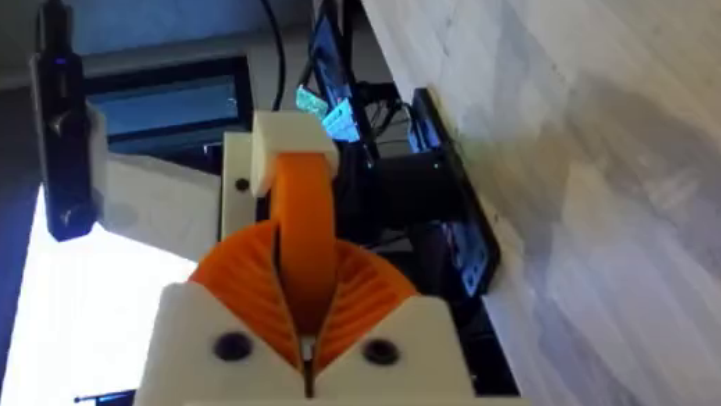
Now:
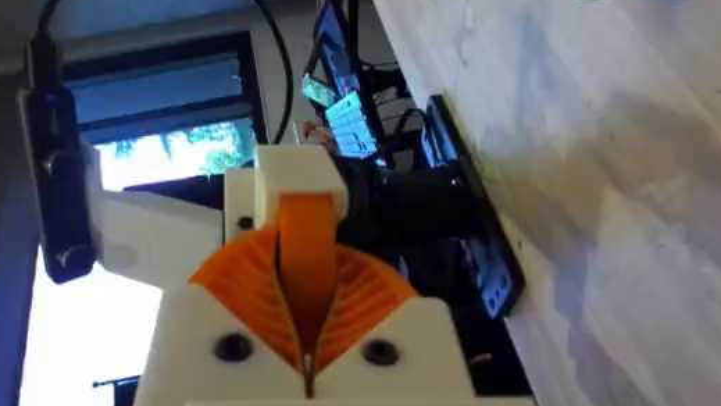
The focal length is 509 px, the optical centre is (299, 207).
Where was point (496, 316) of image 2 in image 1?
[474, 294]
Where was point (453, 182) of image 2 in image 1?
[436, 166]
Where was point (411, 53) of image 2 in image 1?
[399, 50]
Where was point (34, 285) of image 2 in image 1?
[19, 299]
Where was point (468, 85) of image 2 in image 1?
[451, 73]
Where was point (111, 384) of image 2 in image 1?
[93, 400]
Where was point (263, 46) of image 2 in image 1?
[259, 68]
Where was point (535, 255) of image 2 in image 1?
[510, 229]
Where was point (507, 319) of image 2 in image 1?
[485, 296]
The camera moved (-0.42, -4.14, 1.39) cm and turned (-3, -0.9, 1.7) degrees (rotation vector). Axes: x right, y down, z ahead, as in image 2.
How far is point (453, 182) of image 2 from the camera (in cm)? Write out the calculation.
In image 1: (436, 166)
Lens distortion: small
Without the rotation = (436, 166) rotated by (3, 0.9, -1.7) degrees = (444, 135)
Shift in y = 135 - 182 = -47 px
Pixels from centre = 135 - 207 = -72 px
Depth = (focal length · move down - pixels from centre · move ahead) / shift = (509 · (-4.14) - (-72) · 1.39) / (-47) = (-2107.26 - (-100.08)) / (-47) = -2007.18 / (-47) = 42.7 cm
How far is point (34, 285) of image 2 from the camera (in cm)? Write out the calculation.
In image 1: (19, 299)
Lens distortion: small
Without the rotation = (19, 299) rotated by (3, 0.9, -1.7) degrees = (34, 279)
Shift in y = 279 - 285 = -6 px, too small to triangulate
Depth ≈ 346.2 cm
